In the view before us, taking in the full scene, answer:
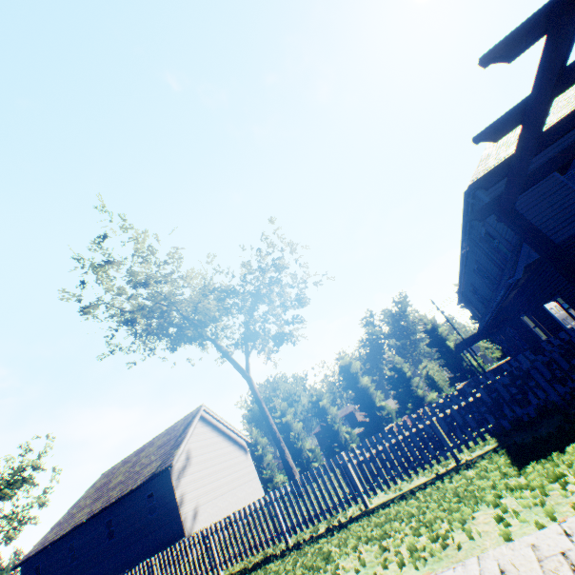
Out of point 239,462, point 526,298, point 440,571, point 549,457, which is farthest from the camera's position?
point 239,462

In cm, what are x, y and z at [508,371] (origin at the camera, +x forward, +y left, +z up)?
(736, -540, -205)

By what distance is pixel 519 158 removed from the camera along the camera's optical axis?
9.58 ft

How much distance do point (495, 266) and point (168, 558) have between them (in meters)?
18.1

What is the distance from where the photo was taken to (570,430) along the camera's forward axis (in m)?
5.22

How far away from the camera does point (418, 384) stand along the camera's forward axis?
115 ft

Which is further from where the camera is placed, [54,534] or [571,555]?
[54,534]

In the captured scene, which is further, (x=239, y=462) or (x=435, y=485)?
(x=239, y=462)

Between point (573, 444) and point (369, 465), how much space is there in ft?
16.0

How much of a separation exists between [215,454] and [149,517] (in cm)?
649

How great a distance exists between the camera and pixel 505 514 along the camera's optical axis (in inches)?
154

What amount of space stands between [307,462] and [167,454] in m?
19.1

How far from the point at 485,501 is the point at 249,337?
18645 millimetres

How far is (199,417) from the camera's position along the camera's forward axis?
2919 centimetres

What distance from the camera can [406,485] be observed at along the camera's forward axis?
7.95 m

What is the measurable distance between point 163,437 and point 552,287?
3212cm

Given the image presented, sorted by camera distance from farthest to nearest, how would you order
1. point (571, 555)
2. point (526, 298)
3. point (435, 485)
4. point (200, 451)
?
point (200, 451) → point (526, 298) → point (435, 485) → point (571, 555)

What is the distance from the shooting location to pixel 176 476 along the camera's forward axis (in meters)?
23.6

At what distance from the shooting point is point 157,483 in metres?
23.7

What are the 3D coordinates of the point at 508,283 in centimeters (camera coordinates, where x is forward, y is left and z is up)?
(1053, -772, 15)

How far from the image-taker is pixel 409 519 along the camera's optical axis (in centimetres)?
541

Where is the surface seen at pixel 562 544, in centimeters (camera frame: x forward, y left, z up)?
(274, -250, -234)
